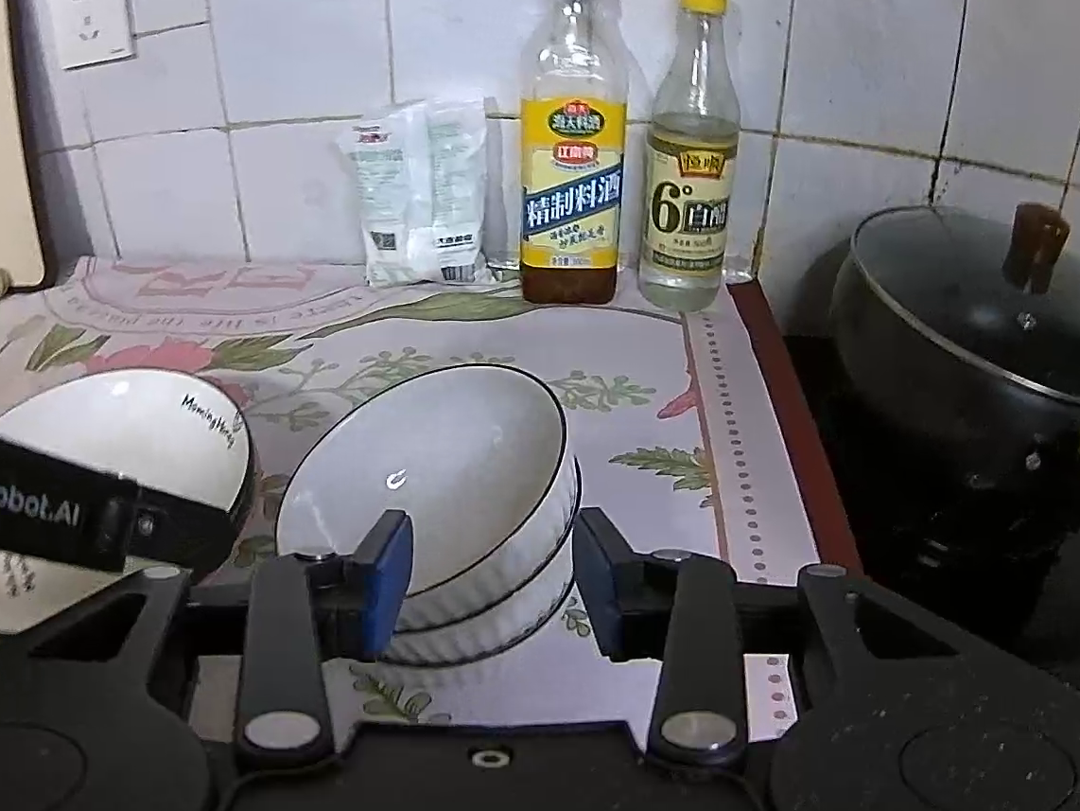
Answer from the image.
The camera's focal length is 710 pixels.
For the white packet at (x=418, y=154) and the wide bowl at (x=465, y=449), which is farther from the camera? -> the white packet
